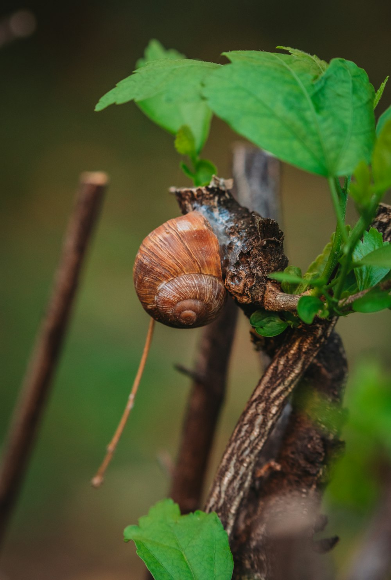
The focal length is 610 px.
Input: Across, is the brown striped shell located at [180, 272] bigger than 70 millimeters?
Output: nope
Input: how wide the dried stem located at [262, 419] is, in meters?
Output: 0.011 meters
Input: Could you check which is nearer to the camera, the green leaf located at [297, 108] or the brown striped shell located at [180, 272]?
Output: the green leaf
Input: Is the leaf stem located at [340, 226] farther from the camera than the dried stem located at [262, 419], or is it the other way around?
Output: the dried stem
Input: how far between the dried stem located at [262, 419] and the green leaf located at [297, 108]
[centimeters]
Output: 10.4 centimeters
